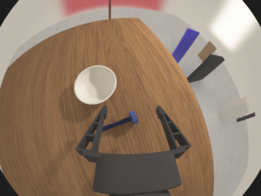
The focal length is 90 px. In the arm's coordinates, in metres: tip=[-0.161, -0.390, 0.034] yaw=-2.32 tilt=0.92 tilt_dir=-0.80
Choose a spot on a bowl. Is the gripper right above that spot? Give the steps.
Bowl: at (95, 84)
Where the gripper would land if it went straight down: (130, 112)
Gap right in the picture ~ -0.088 m
Gap up in the picture ~ 0.071 m
Picture right, in the arm's axes = (cos(yaw), sin(yaw)) = (cos(-2.32), sin(-2.32)) = (-0.681, -0.732)
Picture up, in the arm's axes = (-sin(yaw), cos(yaw)) = (0.732, -0.681)
Move = gap right * picture right + gap up * picture up = -0.088 * (-0.681, -0.732) + 0.071 * (0.732, -0.681) = (0.112, 0.016) m
New position = tip + move = (-0.161, -0.390) + (0.112, 0.016) = (-0.049, -0.374) m
Length of the move = sqrt(0.112**2 + 0.016**2) = 0.113 m
Lined up (within 0.02 m)? 0.113 >= 0.02, so no
